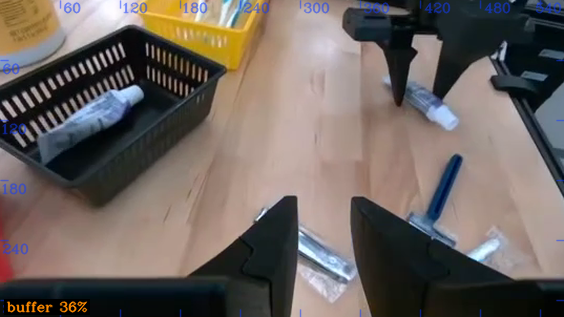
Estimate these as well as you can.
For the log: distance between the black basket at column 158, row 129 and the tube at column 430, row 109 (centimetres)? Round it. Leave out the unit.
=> 27
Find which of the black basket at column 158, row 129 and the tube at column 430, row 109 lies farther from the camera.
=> tube
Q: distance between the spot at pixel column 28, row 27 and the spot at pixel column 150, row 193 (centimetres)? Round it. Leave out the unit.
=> 21
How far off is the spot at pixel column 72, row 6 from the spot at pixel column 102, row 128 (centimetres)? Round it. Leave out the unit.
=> 25
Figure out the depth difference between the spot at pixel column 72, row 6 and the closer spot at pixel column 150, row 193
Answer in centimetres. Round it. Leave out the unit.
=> 16
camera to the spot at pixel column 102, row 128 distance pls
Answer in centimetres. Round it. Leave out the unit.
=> 28
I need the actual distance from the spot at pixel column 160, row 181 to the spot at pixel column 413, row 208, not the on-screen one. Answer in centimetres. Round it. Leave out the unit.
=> 21
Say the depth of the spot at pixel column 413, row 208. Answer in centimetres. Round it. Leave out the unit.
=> 29
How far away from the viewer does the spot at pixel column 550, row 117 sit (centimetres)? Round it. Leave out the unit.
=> 184
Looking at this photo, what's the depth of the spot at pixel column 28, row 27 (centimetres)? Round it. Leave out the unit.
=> 33
